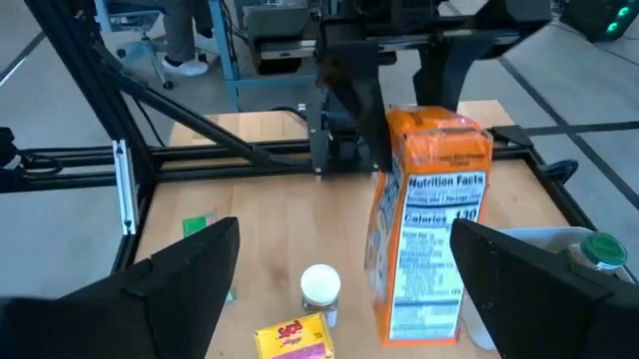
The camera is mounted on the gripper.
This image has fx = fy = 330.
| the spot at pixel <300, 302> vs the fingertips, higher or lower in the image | Lower |
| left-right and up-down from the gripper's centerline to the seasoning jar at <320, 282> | Left 0.8 cm; down 18.3 cm |
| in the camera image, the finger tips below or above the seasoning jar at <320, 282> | Above |
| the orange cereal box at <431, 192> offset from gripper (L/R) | Right 4.1 cm |
